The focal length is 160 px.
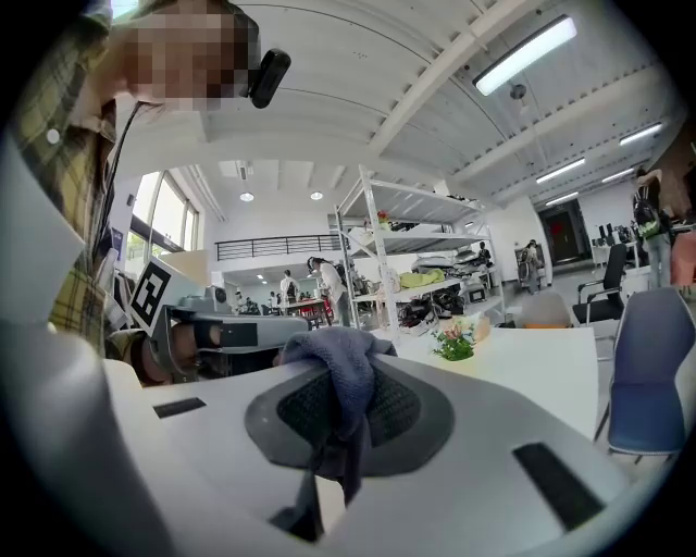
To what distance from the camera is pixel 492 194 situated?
3.63 metres

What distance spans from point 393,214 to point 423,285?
0.96 meters

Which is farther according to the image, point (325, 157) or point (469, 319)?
point (325, 157)

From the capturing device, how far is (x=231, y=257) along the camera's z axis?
599.9 centimetres

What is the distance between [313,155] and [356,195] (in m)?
0.92

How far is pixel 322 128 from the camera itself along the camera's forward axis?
1.58m

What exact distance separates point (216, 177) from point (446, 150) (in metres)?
6.69

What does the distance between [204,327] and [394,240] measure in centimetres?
133.4

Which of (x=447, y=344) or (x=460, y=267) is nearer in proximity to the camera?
(x=447, y=344)

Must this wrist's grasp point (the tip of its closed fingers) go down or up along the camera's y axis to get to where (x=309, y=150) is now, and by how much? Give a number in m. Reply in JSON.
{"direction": "up", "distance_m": 1.470}

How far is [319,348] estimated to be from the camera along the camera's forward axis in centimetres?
9.1

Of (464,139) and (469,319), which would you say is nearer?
(469,319)

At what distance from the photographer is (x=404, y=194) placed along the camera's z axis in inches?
53.75

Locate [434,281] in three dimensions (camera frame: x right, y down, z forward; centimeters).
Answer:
(67.2, 6.8, 127.3)

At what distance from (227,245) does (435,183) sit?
24.988ft

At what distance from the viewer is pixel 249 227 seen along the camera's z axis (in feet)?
20.55

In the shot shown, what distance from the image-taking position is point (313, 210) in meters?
7.42

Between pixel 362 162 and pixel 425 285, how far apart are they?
1.74 meters

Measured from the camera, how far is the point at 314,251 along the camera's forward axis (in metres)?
7.32

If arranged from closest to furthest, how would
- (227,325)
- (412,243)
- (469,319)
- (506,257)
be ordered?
(227,325), (469,319), (412,243), (506,257)

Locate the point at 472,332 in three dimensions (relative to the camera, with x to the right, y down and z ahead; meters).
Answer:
(0.393, 0.196, 0.454)

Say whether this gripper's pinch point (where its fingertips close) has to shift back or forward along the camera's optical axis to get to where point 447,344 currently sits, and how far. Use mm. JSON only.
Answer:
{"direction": "forward", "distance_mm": 345}

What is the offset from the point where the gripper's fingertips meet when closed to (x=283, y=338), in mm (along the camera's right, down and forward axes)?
(-51, 2, 20)

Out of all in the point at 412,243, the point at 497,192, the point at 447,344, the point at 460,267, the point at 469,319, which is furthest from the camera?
the point at 497,192

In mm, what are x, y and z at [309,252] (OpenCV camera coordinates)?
(-1965, -908, 7251)

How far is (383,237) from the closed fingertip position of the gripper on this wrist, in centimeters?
103.8

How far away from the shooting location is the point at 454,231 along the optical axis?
8.121 feet
